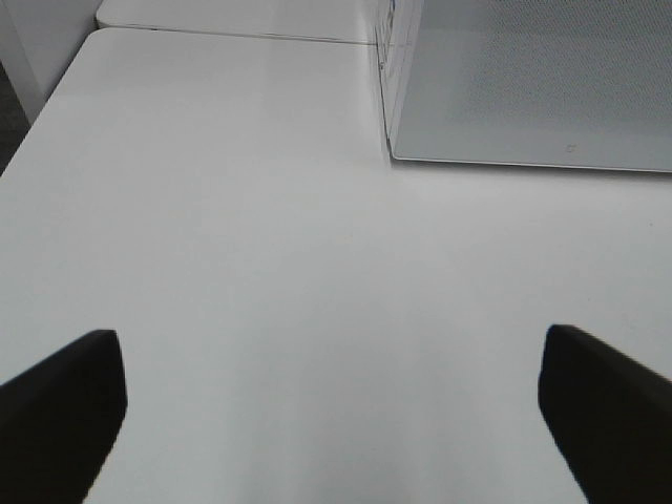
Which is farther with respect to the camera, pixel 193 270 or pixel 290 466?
pixel 193 270

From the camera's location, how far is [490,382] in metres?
0.374

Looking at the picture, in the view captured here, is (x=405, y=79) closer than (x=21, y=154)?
Yes

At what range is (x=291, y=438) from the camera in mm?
334

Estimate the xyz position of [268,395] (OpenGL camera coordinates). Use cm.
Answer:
(-4.5, -11.3, -35.3)

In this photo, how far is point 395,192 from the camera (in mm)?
503

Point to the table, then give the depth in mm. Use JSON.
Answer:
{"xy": [264, 210], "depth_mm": 474}

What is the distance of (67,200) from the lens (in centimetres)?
46.6

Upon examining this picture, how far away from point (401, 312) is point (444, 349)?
4.3 cm

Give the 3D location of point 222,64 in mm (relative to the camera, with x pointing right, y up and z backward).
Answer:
(-136, 201, -635)

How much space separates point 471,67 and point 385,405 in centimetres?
28.3

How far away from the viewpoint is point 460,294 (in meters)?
0.425

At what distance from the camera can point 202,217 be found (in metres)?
0.463

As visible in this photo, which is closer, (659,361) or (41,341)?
(41,341)

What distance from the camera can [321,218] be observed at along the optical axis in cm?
47.2

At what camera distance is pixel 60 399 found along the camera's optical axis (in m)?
0.094

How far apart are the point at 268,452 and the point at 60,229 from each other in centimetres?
26.1

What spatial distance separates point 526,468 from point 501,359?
7.7 centimetres
